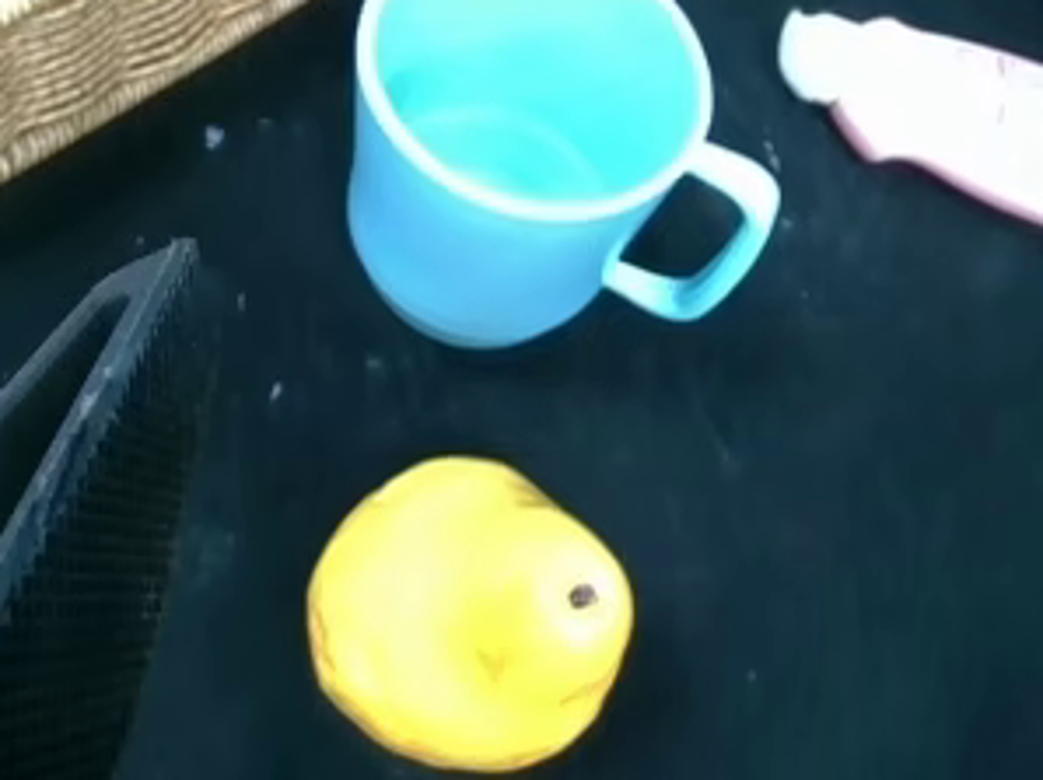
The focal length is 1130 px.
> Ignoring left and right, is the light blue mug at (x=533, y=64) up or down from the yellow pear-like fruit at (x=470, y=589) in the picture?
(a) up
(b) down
(a) up
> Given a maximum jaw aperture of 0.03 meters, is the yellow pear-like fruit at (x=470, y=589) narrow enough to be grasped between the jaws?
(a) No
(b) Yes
(a) No
